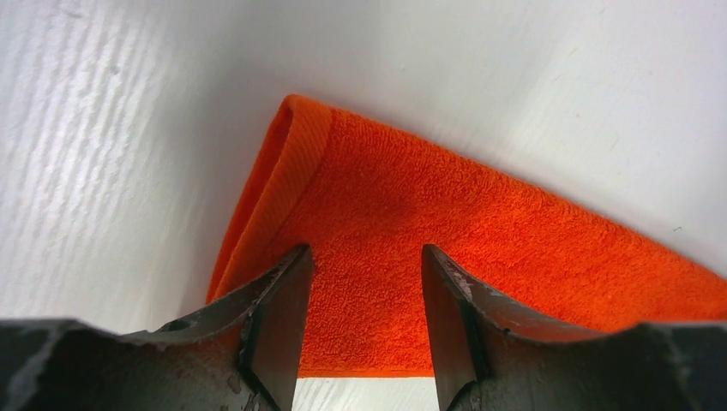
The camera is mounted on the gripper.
Query: distance from fingertips to the orange-red towel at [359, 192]? Give it in cm.
Result: 2.4
